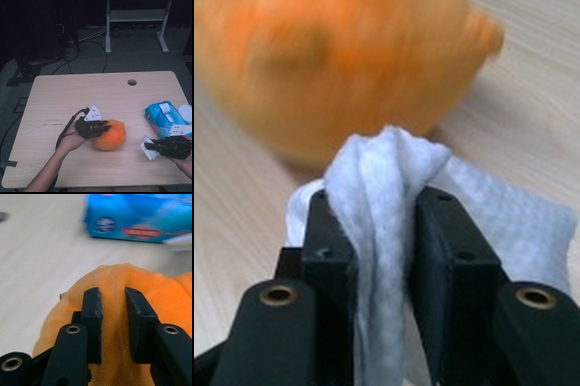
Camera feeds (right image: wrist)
Q: Depth of the bunched wipe at [384, 197] from the viewer? Give it in mm. Just the number.
A: 87
Q: does the camera sit more than 500 mm from the spot at [536, 154]
A: no
Q: Which of these is closer to the viewer: the spot at [376, 160] or the spot at [521, 30]?
A: spot at [376, 160]
Q: which one is more distant the spot at [502, 223] or the spot at [484, 90]
A: spot at [484, 90]
Q: How far away from the viewer does the spot at [519, 199] sit? Give it in mm. Just the number.
A: 104
Q: Give me the depth of the spot at [387, 288]. Give it in mm. Just the number.
A: 84
